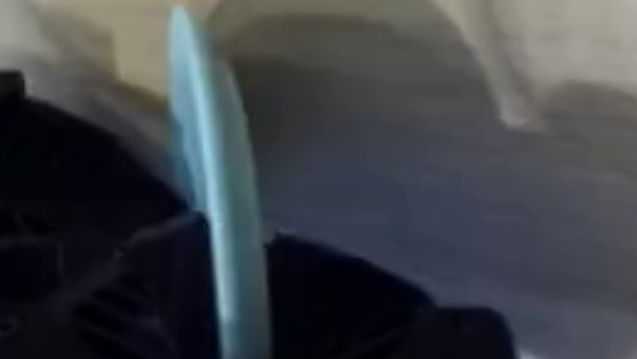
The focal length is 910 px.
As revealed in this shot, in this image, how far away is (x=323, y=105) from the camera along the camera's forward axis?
21.9 centimetres

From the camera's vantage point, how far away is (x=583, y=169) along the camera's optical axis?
190 mm

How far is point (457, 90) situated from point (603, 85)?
0.100 feet

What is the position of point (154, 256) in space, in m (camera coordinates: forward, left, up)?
(0.159, 0.029, -0.014)

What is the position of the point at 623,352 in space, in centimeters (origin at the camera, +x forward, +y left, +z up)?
(20.4, -6.6, -3.8)

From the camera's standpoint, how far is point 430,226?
0.712ft

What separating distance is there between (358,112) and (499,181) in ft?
0.119

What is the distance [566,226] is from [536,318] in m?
0.026

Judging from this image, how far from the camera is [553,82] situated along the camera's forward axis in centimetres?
18.5

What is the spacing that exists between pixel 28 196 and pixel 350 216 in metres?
0.080

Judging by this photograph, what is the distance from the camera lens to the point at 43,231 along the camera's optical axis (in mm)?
213

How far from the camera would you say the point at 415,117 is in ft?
0.676

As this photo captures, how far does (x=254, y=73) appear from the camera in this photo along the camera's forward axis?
226 mm

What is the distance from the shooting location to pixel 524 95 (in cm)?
18.9

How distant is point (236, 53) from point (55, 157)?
56mm

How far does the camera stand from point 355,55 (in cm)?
20.8

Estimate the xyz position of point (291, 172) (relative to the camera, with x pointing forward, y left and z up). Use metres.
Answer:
(0.234, 0.007, 0.002)
